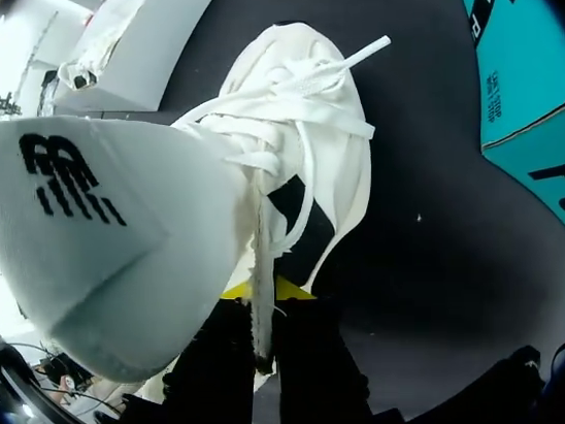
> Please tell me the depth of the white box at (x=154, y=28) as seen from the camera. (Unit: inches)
6.2 in
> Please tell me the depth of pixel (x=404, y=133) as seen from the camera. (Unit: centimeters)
14.9 cm
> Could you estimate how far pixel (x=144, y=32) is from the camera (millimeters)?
150 mm
